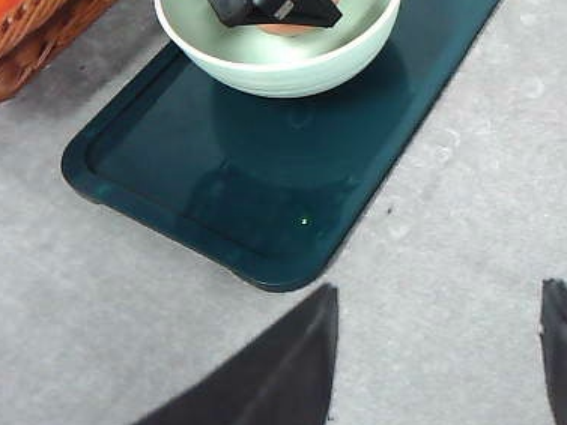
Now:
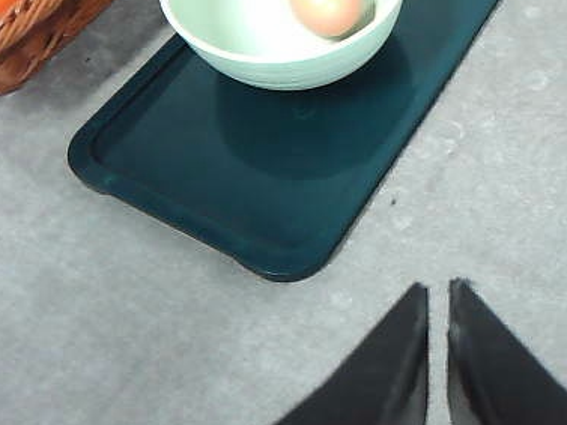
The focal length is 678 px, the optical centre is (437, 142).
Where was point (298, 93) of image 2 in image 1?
[294, 101]
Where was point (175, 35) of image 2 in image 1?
[170, 42]
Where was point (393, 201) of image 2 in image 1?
[389, 210]
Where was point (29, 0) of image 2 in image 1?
[22, 9]
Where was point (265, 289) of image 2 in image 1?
[260, 299]
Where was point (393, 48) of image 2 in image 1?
[389, 56]
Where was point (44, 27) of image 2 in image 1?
[37, 36]
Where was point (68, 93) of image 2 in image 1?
[62, 102]
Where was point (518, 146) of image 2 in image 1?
[514, 154]
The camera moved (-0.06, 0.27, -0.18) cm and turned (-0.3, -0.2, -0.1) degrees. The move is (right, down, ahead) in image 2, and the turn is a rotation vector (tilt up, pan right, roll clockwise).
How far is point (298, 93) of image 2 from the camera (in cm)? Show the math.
Match in image 1: (294, 101)
Lens distortion: small
Without the rotation = (294, 101) rotated by (0.3, 0.2, 0.1) degrees = (296, 97)
Shift in y = 97 − 93 = 4 px, too small to triangulate
Depth ≈ 40.1 cm
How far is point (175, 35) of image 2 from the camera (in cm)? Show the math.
Match in image 1: (170, 42)
Lens distortion: small
Without the rotation = (170, 42) rotated by (0.3, 0.2, 0.1) degrees = (173, 38)
Shift in y = 38 − 35 = 3 px, too small to triangulate
Depth ≈ 42.5 cm
